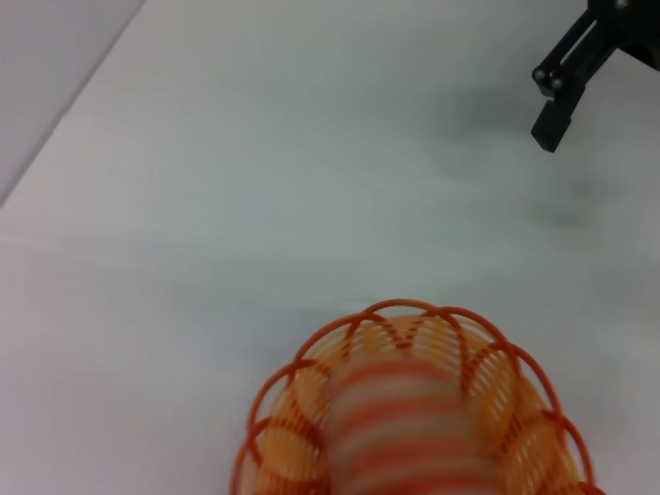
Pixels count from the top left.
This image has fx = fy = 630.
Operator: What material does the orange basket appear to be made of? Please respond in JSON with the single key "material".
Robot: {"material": "plastic"}
Operator: The basket at <493, 394> is how far from the camera? Give it in mm. A rough figure will do. Spell it out.
Robot: two hundred sixty-nine millimetres
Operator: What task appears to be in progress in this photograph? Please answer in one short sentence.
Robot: The gripper appears to be placing an item into a basket or retrieving one from it.
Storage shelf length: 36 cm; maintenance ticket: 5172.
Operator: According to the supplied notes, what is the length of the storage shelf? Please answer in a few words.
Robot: 36 cm
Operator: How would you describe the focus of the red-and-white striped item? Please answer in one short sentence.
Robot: The striped item is noticeably blurred.
